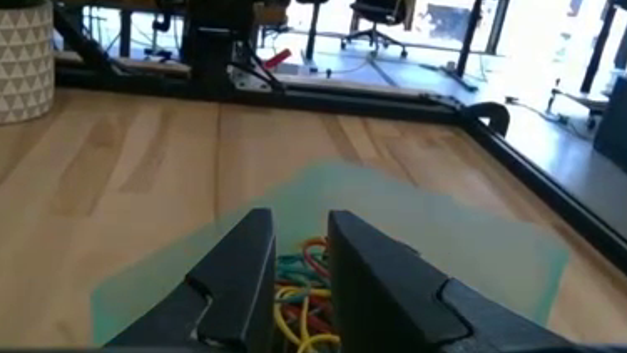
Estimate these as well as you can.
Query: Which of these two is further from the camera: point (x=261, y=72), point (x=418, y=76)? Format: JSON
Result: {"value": "point (x=418, y=76)"}
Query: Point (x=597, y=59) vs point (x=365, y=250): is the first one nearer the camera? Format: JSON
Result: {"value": false}
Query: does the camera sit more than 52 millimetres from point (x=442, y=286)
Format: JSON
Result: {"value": true}
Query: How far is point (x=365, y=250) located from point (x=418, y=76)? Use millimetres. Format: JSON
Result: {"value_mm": 4388}
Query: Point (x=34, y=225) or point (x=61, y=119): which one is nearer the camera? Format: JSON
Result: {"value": "point (x=34, y=225)"}
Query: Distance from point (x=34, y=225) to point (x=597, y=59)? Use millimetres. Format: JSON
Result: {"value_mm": 4344}
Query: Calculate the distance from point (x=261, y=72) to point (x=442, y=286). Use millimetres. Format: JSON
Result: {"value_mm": 715}
